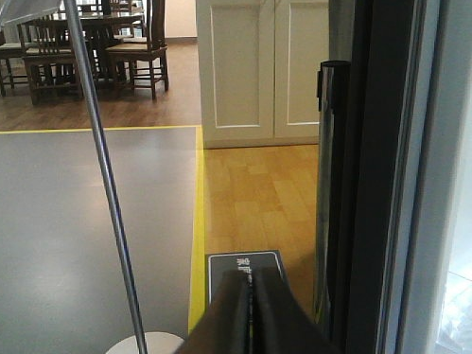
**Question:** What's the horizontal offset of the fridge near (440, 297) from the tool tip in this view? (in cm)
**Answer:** 18.3 cm to the right

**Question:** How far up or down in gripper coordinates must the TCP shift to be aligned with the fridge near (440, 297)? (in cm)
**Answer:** 18.9 cm down

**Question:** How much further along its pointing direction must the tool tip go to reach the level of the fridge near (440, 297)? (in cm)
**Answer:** approx. 26.4 cm

